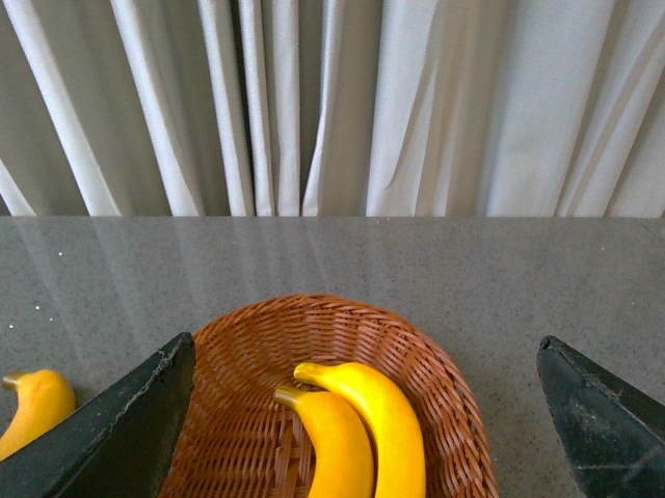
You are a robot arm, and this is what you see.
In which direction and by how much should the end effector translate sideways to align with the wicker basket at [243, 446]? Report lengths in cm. 7.8 cm to the left.
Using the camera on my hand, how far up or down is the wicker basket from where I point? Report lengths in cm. 22.3 cm down.
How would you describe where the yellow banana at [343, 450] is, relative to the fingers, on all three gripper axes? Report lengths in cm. 0.1 cm to the left, 18.0 cm down and 9.5 cm forward.
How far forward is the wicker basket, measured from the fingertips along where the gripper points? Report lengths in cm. 12.7 cm.
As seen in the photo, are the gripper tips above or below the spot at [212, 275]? Below.
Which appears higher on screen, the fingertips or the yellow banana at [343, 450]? The fingertips.
